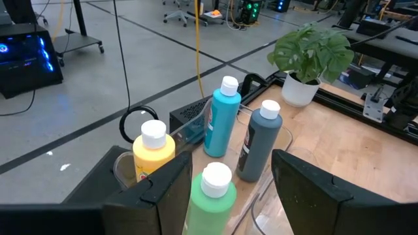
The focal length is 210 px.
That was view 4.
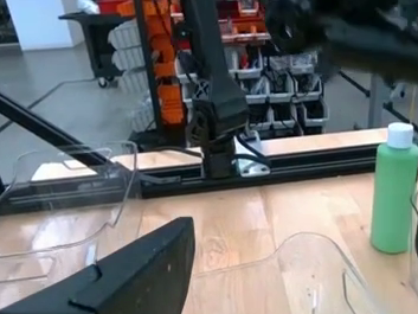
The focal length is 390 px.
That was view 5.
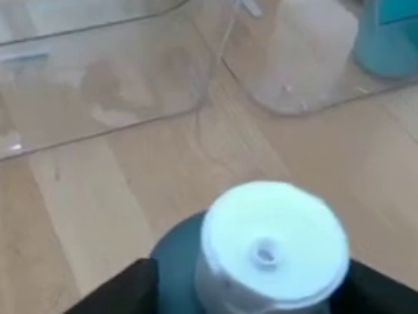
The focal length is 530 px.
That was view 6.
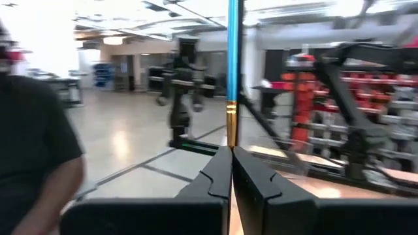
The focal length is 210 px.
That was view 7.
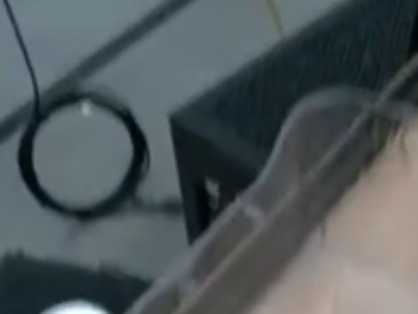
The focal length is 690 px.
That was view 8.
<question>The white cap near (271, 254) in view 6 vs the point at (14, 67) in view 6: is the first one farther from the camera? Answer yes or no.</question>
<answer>no</answer>
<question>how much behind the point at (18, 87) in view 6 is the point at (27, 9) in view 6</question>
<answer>Depth difference is 136 millimetres.</answer>
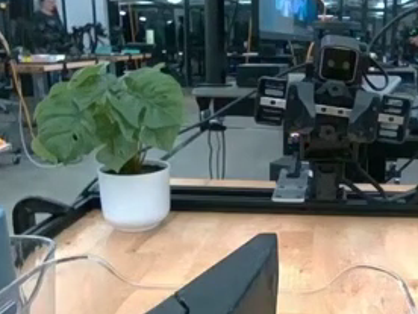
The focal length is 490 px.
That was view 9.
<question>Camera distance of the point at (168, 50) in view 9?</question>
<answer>The point at (168, 50) in view 9 sits about 5222 millimetres away.</answer>
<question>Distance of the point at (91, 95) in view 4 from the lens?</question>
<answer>Estimated at 1969 millimetres.</answer>
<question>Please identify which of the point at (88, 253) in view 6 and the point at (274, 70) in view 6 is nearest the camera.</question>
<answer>Pretty sure it's the point at (88, 253) in view 6.</answer>
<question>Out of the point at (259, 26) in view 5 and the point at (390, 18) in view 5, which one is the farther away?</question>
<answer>The point at (259, 26) in view 5 lies farther out.</answer>
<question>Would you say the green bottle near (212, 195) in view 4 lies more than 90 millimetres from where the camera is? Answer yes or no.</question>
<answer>yes</answer>
